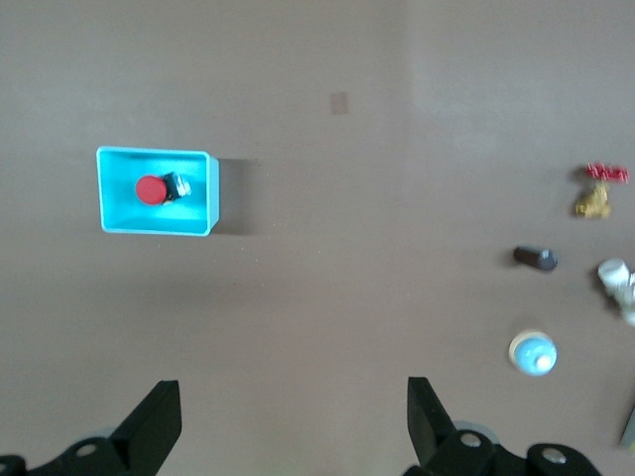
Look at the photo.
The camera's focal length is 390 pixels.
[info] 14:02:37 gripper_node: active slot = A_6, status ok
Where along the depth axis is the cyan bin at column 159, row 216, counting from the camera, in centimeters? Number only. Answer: 56.7
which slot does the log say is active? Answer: the log says the active slot is A_6.
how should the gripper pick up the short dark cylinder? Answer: gently, across its narrow sides
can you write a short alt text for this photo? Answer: a robot gripper's view looking down at a plain grey surface with a few small objects on it.
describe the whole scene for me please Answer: it's a top-down view of a smooth grey surface, with two black gripper fingers at the bottom edge. a bright cyan bin on the left holds something with a round red top. several small items sit on the right, including a dark cylinder, a gold and red object, a shiny silvery one and a round blue and white one.
